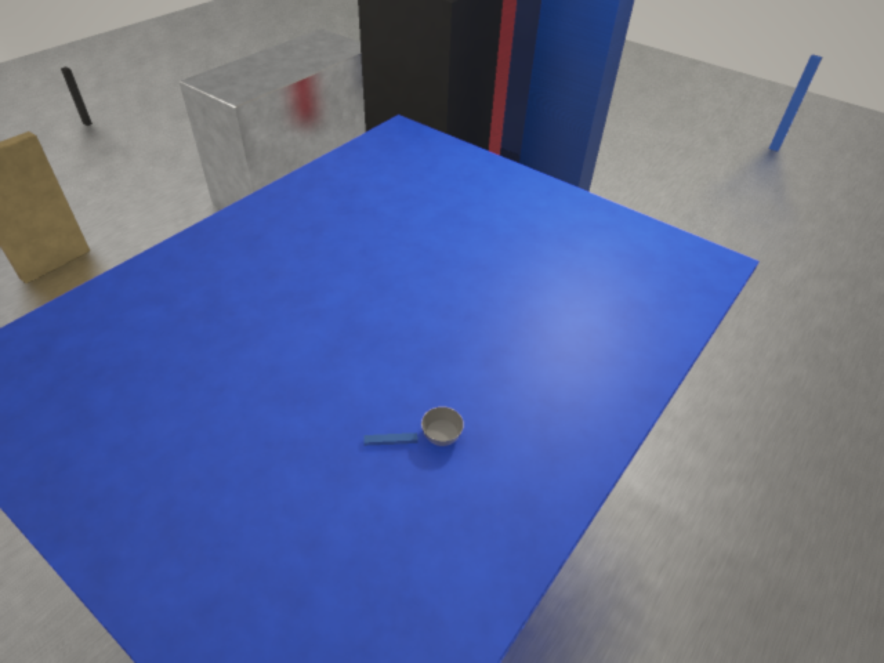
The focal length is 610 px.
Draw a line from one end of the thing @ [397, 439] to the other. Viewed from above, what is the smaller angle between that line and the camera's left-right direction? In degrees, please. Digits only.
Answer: 5
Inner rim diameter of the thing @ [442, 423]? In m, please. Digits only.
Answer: 0.068
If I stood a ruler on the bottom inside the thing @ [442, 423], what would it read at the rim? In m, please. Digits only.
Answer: 0.026
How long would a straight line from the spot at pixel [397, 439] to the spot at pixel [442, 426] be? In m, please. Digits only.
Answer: 0.084
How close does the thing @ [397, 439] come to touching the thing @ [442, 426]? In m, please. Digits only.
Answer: 0.011
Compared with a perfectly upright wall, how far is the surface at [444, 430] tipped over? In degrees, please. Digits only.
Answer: 90
